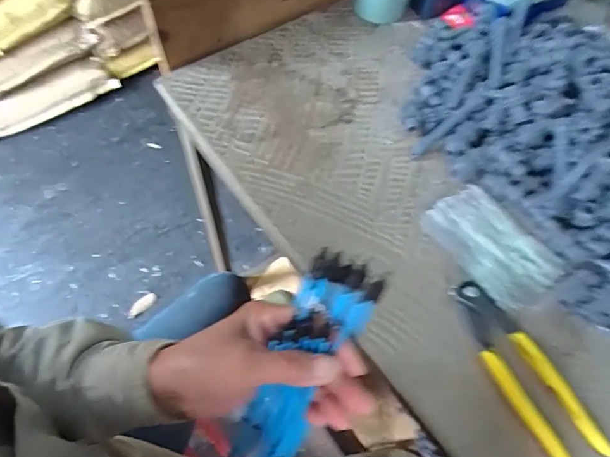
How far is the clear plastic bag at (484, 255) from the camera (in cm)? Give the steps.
Edge pixels: (439, 200), (548, 298)
Actual size ~ 14.1 cm
Size in the image = sqrt((548 - 439)**2 + (298 - 200)**2) = 147 px
Focal length ~ 430 px
Depth = focal length * actual size / size in the image = 430 * 14.1 / 147 = 41.2 cm
